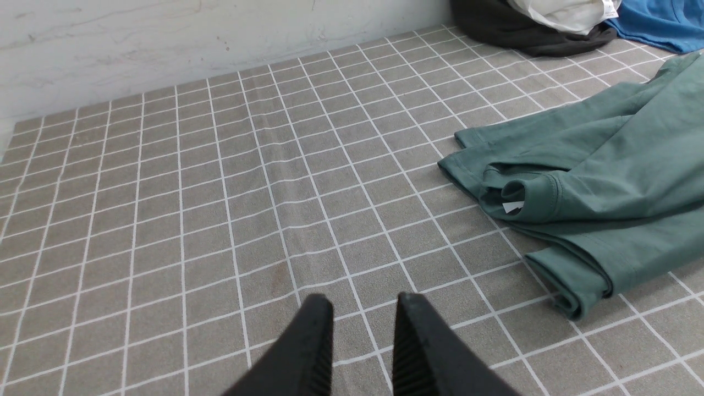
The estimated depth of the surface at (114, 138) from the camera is 66.7 centimetres.
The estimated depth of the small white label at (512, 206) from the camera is 43.4 centimetres.
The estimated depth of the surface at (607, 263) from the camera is 36.6 centimetres.
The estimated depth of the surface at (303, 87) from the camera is 70.7 centimetres.
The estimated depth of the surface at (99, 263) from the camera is 48.7 centimetres.
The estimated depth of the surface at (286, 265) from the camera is 45.0 centimetres.
